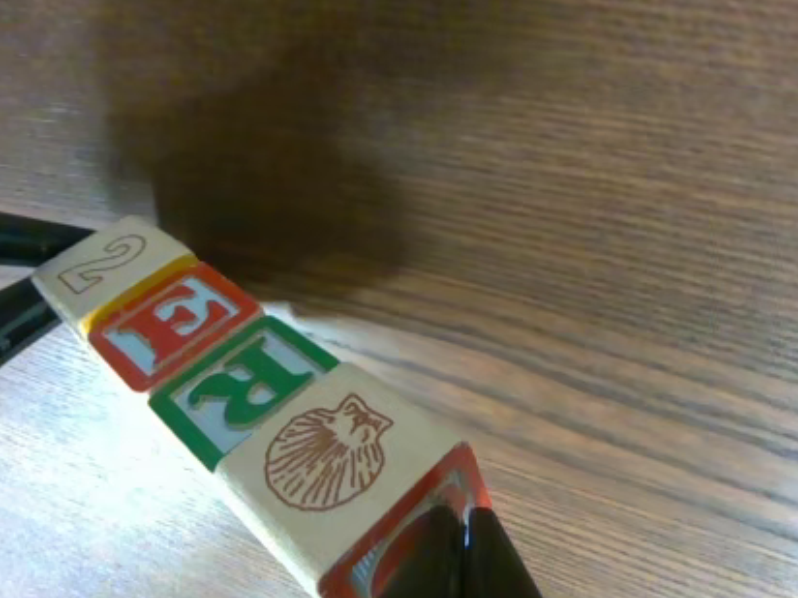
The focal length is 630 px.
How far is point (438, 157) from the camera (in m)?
0.143
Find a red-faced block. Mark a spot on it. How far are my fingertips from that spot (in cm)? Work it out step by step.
Where the fingertips would meet: pixel (454, 538), depth ~ 9.5 cm
Red-faced block: pixel (192, 310), depth ~ 13.5 cm
Forward = object depth - fingertip depth = 13.5 - 9.5 = 4.0 cm
Right of the fingertips ~ -5.7 cm
Down from the fingertips ~ -3.4 cm
Distance = sqrt(forward**2 + right**2 + down**2) = sqrt(4.0**2 + (-5.7)**2 + (-3.4)**2) = 7.7 cm
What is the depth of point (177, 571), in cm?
22.9
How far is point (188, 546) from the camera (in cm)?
22.2
